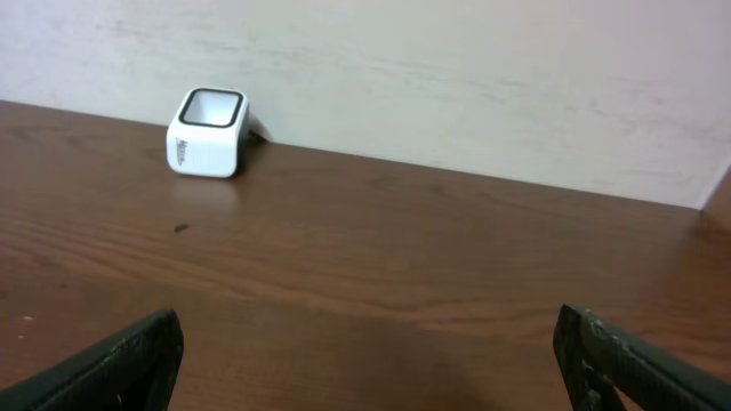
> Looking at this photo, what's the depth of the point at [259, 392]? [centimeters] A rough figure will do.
25 cm.
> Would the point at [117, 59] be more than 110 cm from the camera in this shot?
No.
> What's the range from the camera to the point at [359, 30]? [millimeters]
517 mm.
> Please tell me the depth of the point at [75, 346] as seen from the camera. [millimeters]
258 mm.
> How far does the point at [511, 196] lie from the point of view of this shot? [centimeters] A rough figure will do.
55 cm.
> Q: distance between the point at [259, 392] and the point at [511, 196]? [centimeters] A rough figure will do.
44 cm.
